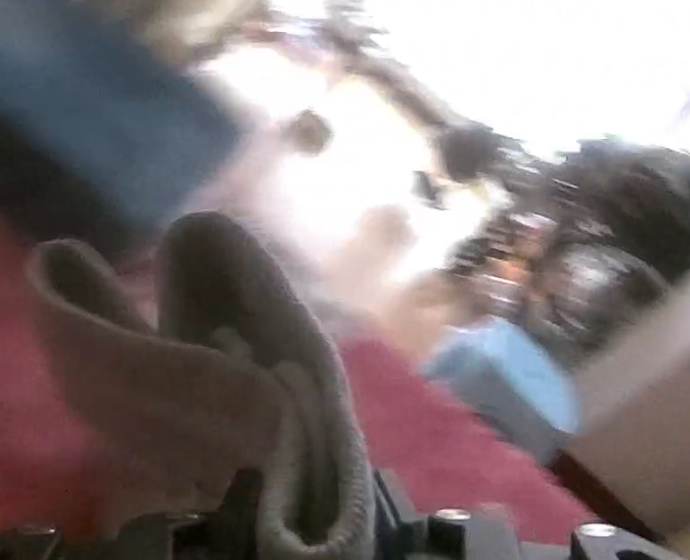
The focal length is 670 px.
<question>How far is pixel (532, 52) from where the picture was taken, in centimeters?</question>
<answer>I'd estimate 279 centimeters.</answer>
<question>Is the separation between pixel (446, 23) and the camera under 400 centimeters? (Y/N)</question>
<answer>Y</answer>
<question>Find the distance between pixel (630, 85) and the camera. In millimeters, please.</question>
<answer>The camera is 2714 millimeters from pixel (630, 85).</answer>
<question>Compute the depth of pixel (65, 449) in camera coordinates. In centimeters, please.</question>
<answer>It's about 28 centimeters away.</answer>
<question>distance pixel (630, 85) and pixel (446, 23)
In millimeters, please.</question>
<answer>I'd say 880 millimeters.</answer>
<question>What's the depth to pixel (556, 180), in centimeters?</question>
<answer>Pixel (556, 180) sits about 185 centimeters away.</answer>
